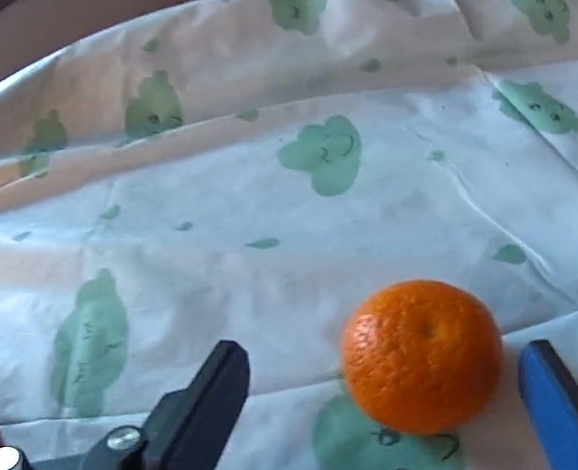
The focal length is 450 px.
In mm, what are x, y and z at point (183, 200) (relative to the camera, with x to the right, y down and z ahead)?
(-56, -17, 232)

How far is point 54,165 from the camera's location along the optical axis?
0.276 meters

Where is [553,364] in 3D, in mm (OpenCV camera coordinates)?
(58, 30, 85)

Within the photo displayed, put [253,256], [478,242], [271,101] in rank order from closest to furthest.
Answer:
[478,242] → [253,256] → [271,101]

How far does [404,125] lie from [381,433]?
0.542 feet

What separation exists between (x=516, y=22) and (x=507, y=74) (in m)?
0.047

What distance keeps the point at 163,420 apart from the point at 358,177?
0.154m

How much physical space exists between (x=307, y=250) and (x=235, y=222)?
0.042 m

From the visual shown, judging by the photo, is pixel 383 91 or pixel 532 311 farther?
pixel 383 91

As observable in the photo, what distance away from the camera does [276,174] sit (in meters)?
0.228

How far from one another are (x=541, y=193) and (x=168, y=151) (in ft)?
0.686

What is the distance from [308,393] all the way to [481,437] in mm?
57

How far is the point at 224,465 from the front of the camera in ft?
0.429

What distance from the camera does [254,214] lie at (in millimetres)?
210

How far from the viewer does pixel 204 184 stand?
236 millimetres

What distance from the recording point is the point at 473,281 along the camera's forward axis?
0.155m

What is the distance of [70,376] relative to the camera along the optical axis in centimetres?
16.9

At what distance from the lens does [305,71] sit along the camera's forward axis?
274 mm

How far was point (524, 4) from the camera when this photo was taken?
0.841 feet

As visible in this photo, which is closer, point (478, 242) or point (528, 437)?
point (528, 437)

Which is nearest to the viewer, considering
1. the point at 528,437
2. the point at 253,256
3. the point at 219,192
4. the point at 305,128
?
the point at 528,437

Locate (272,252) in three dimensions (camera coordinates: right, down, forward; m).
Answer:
(-0.007, 0.007, 0.188)

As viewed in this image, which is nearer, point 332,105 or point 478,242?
point 478,242
